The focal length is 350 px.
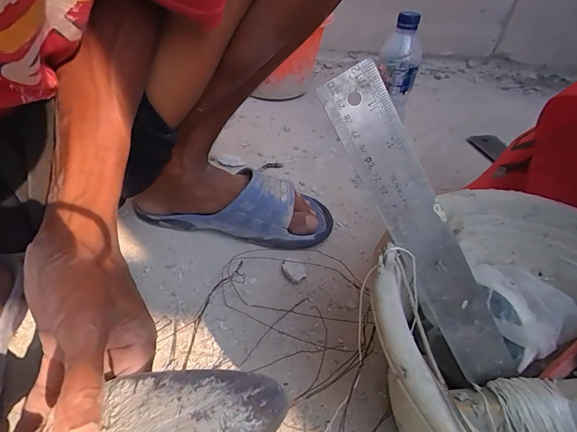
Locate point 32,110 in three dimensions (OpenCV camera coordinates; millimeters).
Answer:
(-190, -78, 260)

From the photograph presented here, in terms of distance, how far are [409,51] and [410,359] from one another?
501mm

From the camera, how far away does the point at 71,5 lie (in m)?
0.207

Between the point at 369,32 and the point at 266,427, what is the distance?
1.154 meters

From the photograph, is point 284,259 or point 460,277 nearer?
point 460,277

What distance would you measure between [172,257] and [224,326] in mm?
120

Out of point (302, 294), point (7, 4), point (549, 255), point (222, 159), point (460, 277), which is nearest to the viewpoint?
point (7, 4)

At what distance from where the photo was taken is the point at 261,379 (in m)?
0.169

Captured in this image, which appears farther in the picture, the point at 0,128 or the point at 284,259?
the point at 284,259

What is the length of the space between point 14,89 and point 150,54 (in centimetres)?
10.6

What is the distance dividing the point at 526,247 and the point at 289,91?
1.816ft

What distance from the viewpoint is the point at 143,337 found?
227mm

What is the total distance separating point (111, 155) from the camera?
0.830 feet

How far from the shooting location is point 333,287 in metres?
0.412

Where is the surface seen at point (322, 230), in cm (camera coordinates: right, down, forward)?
(4.5, 2.0, 45.9)

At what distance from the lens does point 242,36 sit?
0.314 m

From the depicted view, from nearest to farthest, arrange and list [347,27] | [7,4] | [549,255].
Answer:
1. [7,4]
2. [549,255]
3. [347,27]

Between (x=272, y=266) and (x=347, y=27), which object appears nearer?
(x=272, y=266)

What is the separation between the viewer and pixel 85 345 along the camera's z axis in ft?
0.629

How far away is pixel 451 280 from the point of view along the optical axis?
240 mm

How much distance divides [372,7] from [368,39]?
84 millimetres

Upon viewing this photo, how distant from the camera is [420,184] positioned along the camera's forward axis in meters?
0.221

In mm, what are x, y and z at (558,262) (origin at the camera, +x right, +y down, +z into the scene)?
(233, 40, 302)
